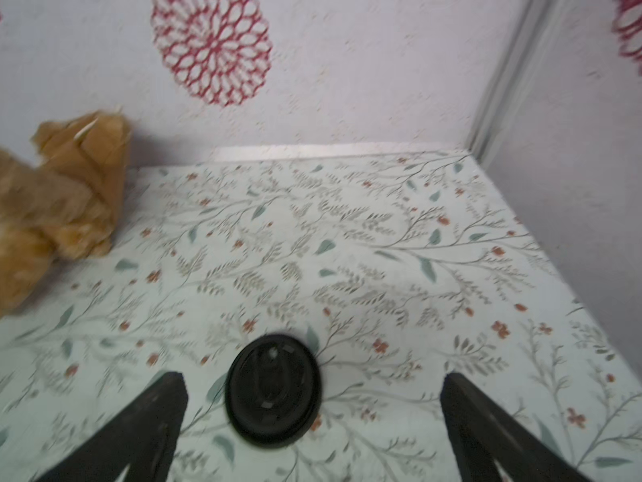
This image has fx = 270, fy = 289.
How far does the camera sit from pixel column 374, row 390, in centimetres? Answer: 25 cm
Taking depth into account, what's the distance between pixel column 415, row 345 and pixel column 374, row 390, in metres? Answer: 0.06 m
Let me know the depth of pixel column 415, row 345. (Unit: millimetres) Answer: 280 mm
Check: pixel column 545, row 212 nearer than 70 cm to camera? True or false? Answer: true
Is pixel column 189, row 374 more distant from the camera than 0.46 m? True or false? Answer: false
